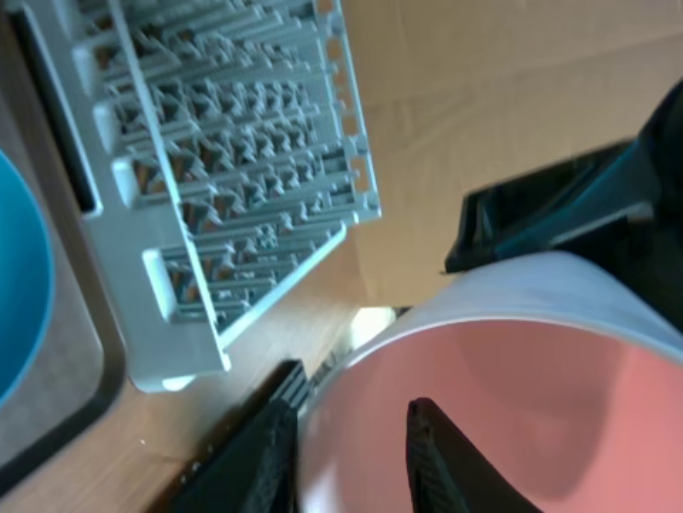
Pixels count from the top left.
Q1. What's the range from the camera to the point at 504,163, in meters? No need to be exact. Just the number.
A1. 0.81

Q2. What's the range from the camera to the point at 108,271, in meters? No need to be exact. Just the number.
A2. 0.37

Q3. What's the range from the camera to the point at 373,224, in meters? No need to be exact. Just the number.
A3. 0.93

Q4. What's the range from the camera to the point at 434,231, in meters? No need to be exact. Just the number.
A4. 0.90

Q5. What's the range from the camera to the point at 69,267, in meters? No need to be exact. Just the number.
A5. 0.36

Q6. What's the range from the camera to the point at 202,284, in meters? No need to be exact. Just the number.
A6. 0.36

